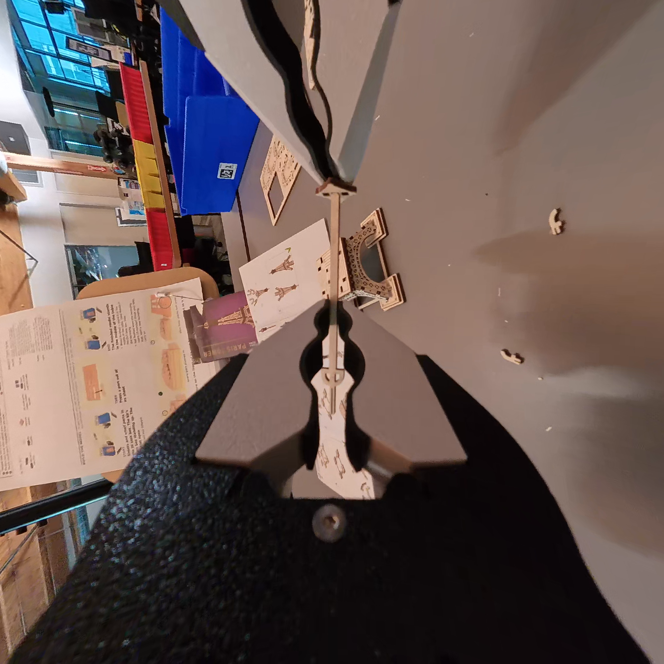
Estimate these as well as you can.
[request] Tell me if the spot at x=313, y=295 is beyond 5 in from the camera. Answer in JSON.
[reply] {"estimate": true}
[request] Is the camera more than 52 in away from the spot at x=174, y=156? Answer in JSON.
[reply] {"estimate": false}
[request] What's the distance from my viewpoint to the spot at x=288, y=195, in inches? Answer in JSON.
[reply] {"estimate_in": 14.8}
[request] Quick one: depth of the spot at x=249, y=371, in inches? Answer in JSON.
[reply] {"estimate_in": 3.5}
